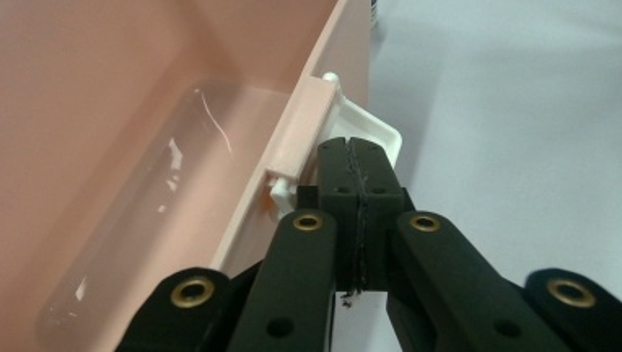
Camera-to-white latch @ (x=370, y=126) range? about 10.5 centimetres
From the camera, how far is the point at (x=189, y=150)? about 25.5 centimetres
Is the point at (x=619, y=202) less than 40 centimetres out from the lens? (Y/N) Y
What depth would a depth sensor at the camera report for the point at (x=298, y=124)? about 8.7 centimetres
